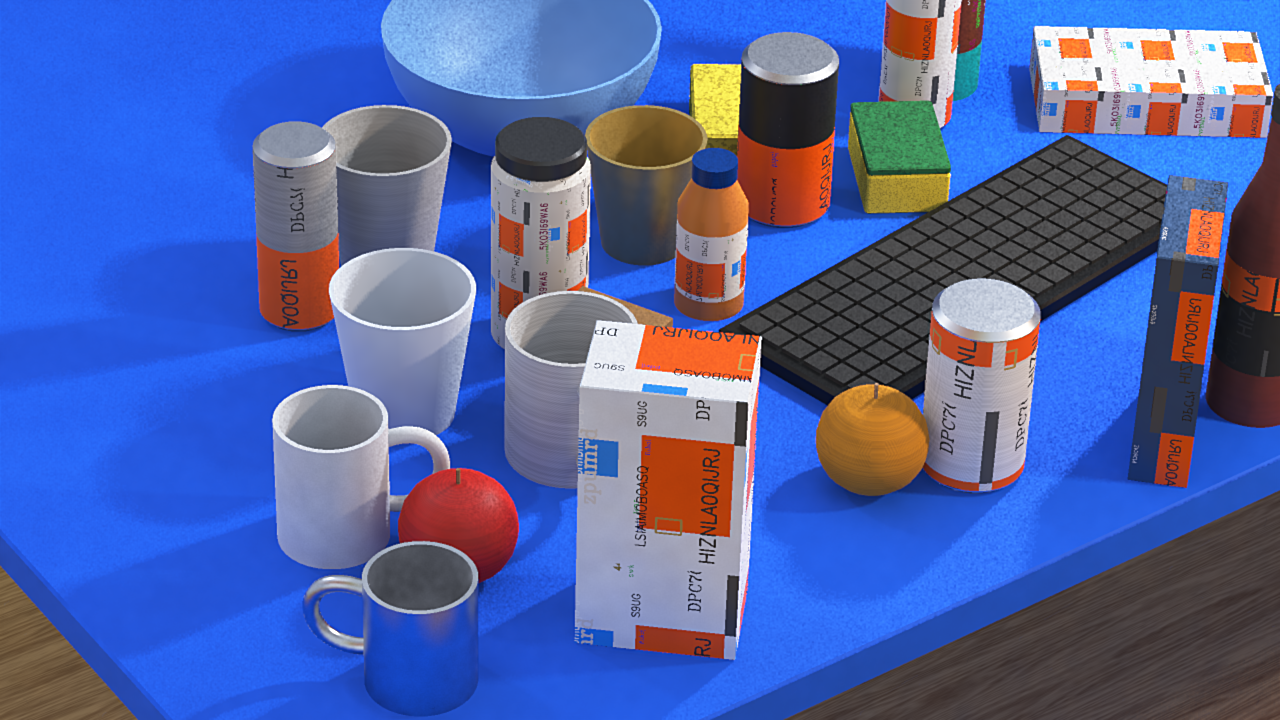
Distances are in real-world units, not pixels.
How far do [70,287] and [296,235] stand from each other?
0.182 meters

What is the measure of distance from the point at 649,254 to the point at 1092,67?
0.387 m

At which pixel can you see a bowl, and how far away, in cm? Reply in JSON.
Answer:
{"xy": [519, 60], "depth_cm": 260.3}

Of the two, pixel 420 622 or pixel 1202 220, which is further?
pixel 1202 220

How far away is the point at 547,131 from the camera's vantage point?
2264mm

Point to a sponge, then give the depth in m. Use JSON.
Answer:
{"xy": [898, 156], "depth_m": 2.468}

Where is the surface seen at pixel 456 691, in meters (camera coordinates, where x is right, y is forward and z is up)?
(-0.104, 2.032, -0.189)

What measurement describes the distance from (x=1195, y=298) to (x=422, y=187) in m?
0.521

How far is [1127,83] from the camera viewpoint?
2559 mm

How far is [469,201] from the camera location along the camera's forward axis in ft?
8.127

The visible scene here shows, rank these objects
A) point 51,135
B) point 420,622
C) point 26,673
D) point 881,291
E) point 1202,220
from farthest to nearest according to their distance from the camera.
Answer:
1. point 26,673
2. point 51,135
3. point 881,291
4. point 1202,220
5. point 420,622

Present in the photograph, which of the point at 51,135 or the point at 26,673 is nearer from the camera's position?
the point at 51,135

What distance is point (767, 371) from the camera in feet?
7.609

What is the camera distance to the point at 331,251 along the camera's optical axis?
231.7 centimetres

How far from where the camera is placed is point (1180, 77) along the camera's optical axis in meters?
2.568

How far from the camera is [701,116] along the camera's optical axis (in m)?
2.512

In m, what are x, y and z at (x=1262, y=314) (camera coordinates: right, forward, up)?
(0.389, 2.233, 0.028)

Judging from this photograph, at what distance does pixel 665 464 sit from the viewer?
2005mm

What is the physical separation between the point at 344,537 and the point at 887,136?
0.567 meters
